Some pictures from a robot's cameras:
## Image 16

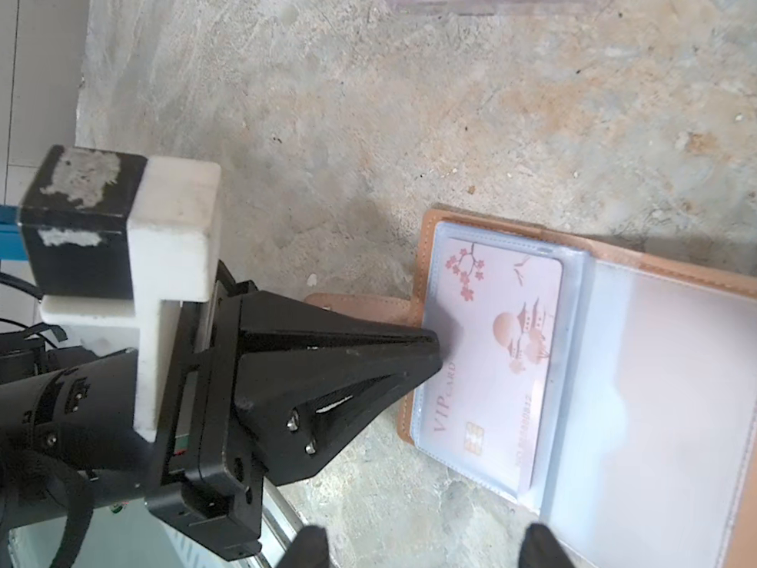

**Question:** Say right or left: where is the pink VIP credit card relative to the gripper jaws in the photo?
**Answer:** Right.

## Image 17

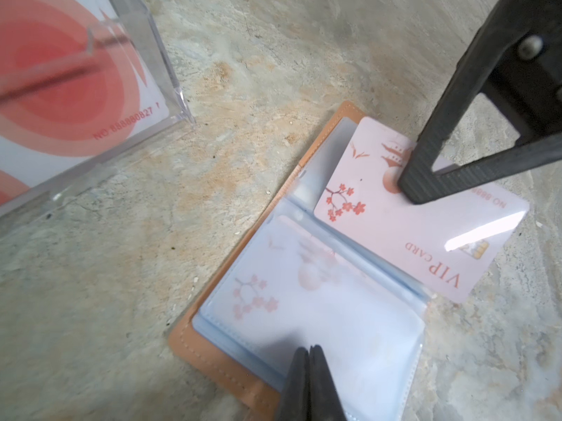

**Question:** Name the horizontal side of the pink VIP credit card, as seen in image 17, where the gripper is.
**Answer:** Left.

